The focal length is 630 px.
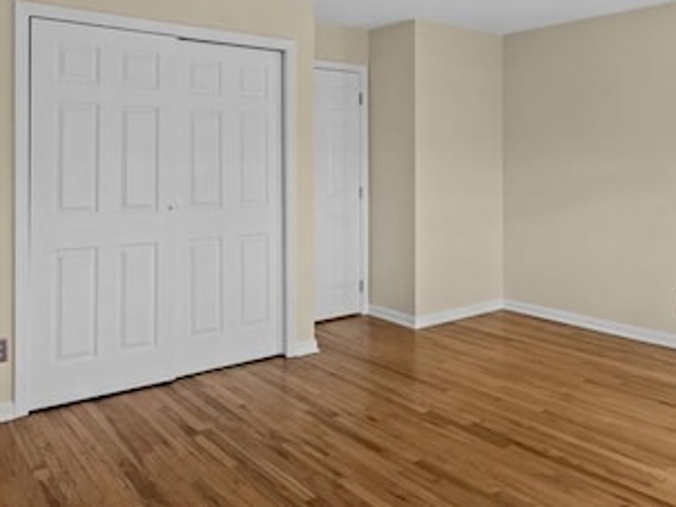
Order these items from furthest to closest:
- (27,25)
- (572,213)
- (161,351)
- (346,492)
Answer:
1. (572,213)
2. (161,351)
3. (27,25)
4. (346,492)

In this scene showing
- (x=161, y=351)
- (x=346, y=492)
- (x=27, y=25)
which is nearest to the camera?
(x=346, y=492)

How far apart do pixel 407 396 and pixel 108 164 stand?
2.09m

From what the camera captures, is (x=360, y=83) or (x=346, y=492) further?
(x=360, y=83)

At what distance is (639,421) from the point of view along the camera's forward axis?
3147mm

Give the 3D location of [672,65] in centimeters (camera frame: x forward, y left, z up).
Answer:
(405, -234, 130)

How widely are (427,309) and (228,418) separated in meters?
2.07

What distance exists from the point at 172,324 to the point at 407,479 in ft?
6.13

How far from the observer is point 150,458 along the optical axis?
299 cm

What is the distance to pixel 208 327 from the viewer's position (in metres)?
4.11

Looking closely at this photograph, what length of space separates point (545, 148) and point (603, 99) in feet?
2.08

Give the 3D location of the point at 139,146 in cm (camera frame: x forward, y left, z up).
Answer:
(371, 112, 63)

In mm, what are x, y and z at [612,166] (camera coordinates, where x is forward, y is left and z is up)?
(4511, -2073, 655)

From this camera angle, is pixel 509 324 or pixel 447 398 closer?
pixel 447 398

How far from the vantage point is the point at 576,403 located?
3.40 m

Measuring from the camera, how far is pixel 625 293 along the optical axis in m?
4.54

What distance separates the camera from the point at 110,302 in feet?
12.3

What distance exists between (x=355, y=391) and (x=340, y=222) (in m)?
1.88

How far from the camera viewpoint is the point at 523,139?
5150 mm

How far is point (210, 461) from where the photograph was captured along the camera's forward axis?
293cm

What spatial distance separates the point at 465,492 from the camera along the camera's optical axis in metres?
2.56

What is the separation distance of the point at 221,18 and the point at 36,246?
168cm

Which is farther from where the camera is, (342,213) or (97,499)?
(342,213)
